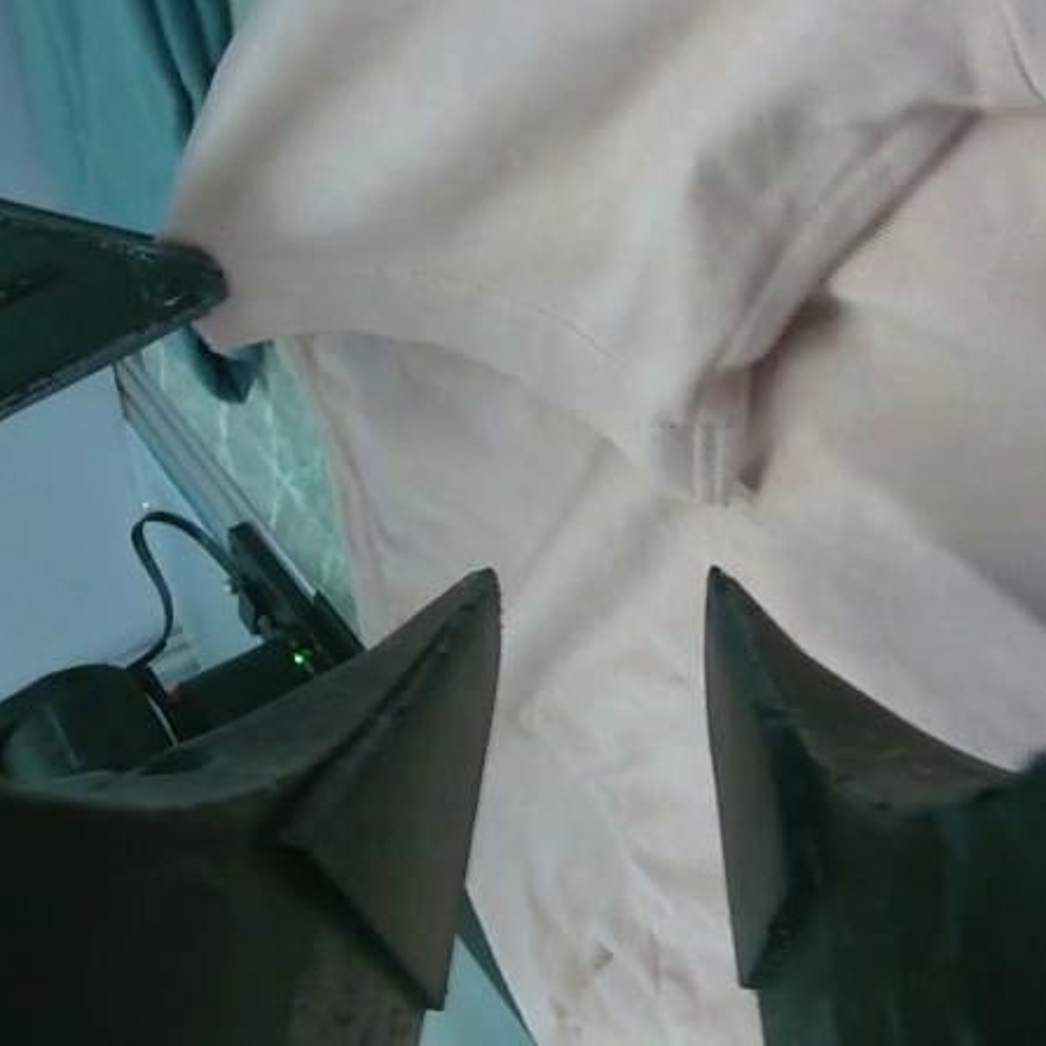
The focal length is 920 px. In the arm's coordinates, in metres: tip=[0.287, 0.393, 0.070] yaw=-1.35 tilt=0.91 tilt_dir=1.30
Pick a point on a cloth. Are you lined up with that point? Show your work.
Cloth: at (897, 272)
Spot straight below the gripper: (806, 493)
Gap right in the image ≈ 0.016 m
Gap up in the image ≈ 0.047 m
Image right, in the arm's axes = (cos(yaw), sin(yaw)) = (cos(-1.35), sin(-1.35)) = (0.219, -0.976)
Image up, in the arm's axes = (-sin(yaw), cos(yaw)) = (0.976, 0.219)
Move = gap right × image right + gap up × image up = 0.016 × (0.219, -0.976) + 0.047 × (0.976, 0.219) = (0.049, -0.005) m
Goal = tip + move = (0.287, 0.393) + (0.049, -0.005) = (0.336, 0.388) m
Length of the move = √(0.049² + (-0.005)²) = 0.049 m
Lined up (within 0.02 m)? 0.049 ≥ 0.02, so no
